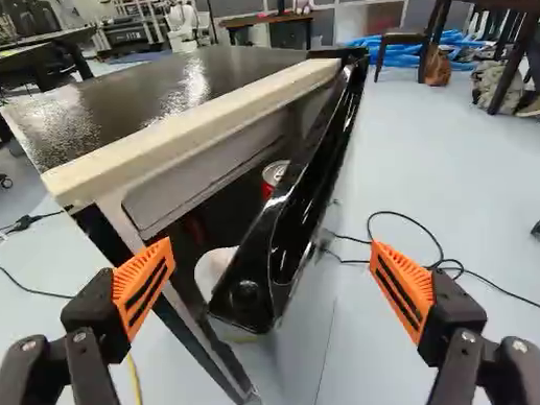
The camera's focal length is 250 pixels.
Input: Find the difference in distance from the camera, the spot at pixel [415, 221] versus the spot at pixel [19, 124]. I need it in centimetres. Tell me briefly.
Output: My estimate is 85.1 cm.
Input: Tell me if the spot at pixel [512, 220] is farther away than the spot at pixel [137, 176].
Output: yep
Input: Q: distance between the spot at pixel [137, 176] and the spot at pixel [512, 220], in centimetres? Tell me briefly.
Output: My estimate is 152.4 cm.
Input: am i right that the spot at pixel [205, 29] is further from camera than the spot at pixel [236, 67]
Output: yep
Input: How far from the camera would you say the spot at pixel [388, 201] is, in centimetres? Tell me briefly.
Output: About 128.2 cm from the camera.
